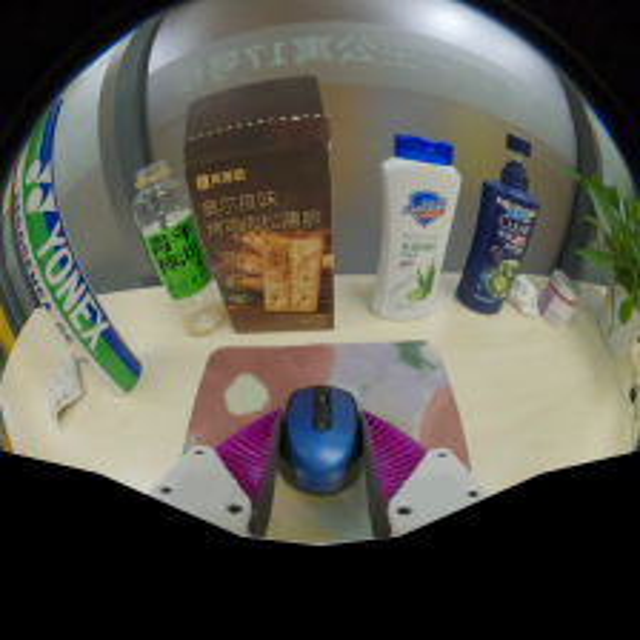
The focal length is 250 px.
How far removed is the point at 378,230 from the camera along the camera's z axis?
0.41 metres

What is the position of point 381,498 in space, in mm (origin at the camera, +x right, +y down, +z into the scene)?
(22, 65, 71)

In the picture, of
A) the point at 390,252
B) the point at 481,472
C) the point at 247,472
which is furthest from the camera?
the point at 390,252

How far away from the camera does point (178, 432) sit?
196mm

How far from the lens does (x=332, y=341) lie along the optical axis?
0.27m

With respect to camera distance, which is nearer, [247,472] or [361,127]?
[247,472]

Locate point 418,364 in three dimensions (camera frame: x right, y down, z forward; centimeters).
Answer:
(10.0, 4.6, 23.8)

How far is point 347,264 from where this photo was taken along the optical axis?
46.0 cm

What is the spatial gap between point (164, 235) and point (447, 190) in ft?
0.86

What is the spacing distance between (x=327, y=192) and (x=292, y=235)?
0.05m

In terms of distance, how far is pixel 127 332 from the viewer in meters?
0.30

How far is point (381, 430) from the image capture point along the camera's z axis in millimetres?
132

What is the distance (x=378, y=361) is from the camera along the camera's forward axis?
245mm

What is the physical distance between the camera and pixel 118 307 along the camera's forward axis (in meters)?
0.35

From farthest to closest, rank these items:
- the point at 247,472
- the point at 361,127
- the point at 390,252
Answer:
the point at 361,127 > the point at 390,252 > the point at 247,472

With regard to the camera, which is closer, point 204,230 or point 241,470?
point 241,470

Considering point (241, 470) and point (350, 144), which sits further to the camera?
point (350, 144)

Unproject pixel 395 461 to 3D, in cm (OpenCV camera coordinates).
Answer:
(3.5, 6.6, 9.8)

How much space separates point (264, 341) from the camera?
27.6 centimetres

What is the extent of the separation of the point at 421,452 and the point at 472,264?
9.88 inches

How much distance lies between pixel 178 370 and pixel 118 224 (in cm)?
31.2

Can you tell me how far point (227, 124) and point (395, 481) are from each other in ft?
0.79

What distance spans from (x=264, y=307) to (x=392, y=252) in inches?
5.57
